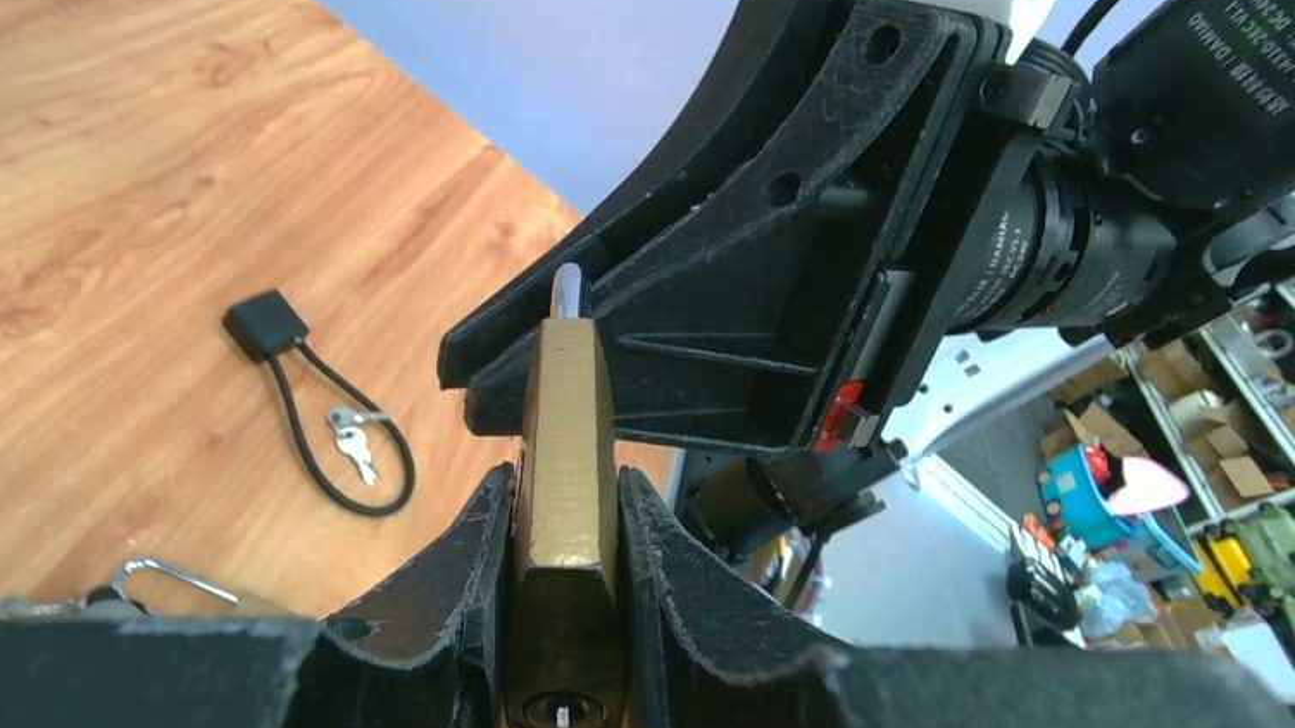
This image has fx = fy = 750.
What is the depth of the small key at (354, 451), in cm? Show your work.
Physical size ~ 3.3 cm
Edges: (346, 426), (363, 480)
Size in pixels = sqrt((363 - 346)**2 + (480 - 426)**2) = 57 px
Distance = focal length * physical size / size in pixels = 750 * 3.3 / 57 = 43.4 cm
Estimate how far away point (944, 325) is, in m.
0.17
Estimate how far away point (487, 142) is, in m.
0.67
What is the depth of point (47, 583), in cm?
29.3
